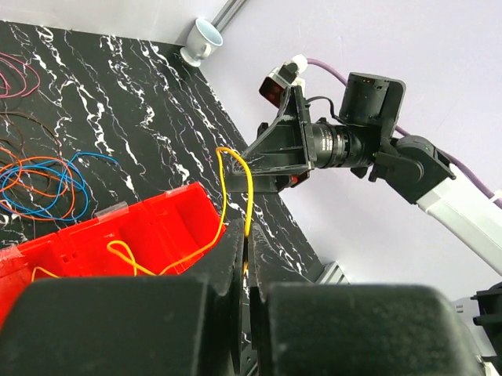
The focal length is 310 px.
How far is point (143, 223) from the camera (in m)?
0.442
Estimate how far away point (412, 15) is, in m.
0.616
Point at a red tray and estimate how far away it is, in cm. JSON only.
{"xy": [154, 219], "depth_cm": 44.4}
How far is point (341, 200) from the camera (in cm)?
80.8
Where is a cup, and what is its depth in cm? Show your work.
Position in the image: (205, 39)
Endpoints: (183, 58), (214, 27)
Size in pixels = sqrt((214 - 183)^2 + (58 - 27)^2) = 44 px
Real size: about 11.6 cm
Distance from the camera = focal length * real size / size in pixels = 310 * 11.6 / 44 = 81.7 cm
